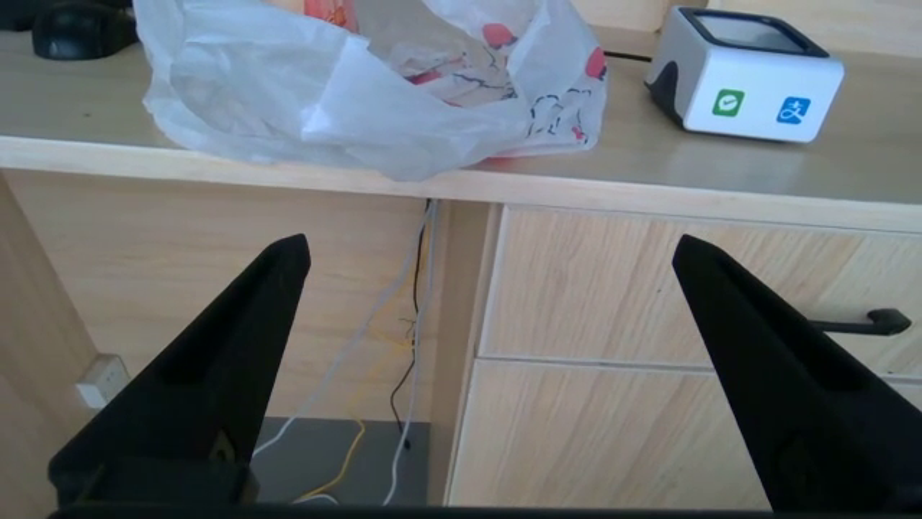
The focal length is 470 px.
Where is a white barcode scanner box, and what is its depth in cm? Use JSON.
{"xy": [744, 80], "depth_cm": 31.5}
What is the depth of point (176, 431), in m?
0.07
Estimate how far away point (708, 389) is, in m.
0.39
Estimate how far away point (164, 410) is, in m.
0.07
